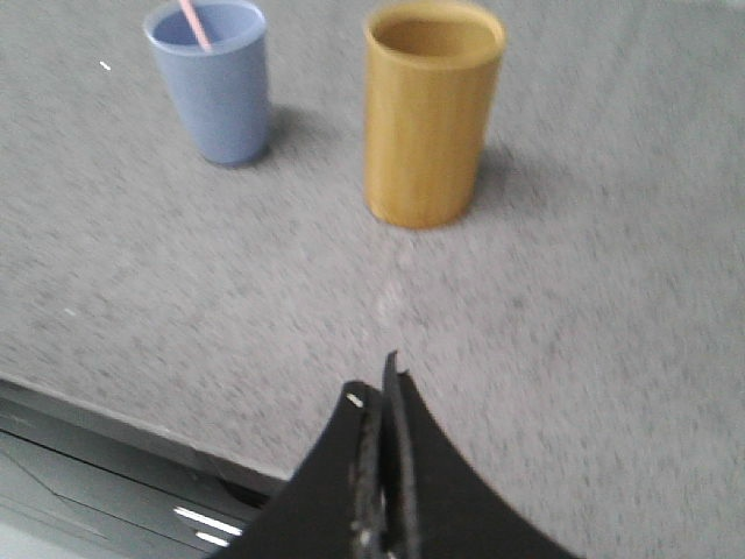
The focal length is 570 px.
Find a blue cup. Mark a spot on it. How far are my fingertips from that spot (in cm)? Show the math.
Where the fingertips would meet: pixel (383, 423), depth ≈ 11.7 cm
Blue cup: pixel (218, 86), depth ≈ 38.8 cm
Ahead = object depth − fingertip depth = 38.8 − 11.7 = 27.1 cm
Right of the fingertips ≈ -10.4 cm
Down from the fingertips ≈ -15.2 cm
Straight-line distance = √(ahead² + right² + down²) = √(27.1² + (-10.4)² + (-15.2)²) = 32.8 cm
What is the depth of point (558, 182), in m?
0.435
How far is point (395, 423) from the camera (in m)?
0.093
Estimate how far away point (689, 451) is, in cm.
29.6
